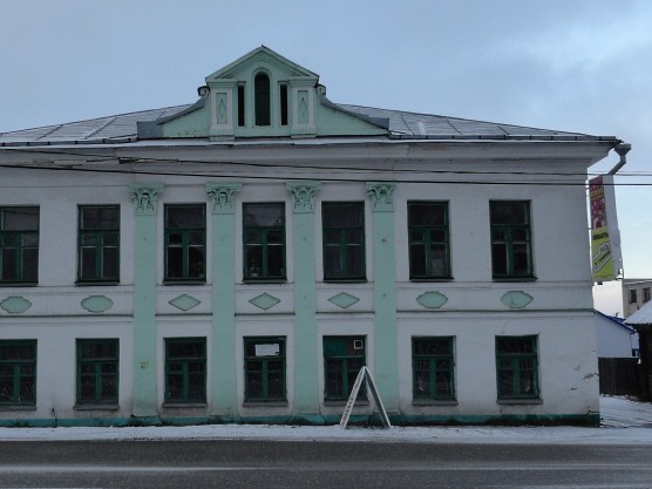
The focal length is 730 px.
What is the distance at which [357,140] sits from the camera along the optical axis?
19254mm

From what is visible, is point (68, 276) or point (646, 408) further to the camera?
point (646, 408)

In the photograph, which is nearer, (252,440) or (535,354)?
(252,440)

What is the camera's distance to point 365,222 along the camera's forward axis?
1952 centimetres

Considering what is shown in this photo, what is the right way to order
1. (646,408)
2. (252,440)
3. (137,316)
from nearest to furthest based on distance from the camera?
(252,440), (137,316), (646,408)

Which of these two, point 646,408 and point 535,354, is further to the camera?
point 646,408

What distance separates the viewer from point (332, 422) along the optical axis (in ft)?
60.3

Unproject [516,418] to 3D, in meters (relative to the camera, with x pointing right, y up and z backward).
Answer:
(4.85, -4.44, -18.94)

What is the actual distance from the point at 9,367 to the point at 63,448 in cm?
554

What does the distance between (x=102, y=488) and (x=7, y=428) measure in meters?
9.85

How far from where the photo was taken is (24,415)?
1828 centimetres

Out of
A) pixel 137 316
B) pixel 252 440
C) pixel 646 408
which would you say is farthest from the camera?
pixel 646 408

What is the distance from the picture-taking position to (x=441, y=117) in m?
23.1

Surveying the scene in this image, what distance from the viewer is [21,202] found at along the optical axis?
1905cm

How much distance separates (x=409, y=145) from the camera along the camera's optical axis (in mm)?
19292

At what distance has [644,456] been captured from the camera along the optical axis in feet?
43.6

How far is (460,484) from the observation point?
32.4ft

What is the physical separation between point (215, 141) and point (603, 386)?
20693mm

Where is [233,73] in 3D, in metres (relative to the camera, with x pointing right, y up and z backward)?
(-2.48, 4.58, -19.54)

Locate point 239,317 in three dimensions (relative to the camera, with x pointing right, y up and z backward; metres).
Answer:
(-2.26, -1.90, -18.95)

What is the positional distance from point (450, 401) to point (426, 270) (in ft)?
11.3

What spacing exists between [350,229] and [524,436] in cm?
675

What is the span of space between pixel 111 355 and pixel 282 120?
7676 mm
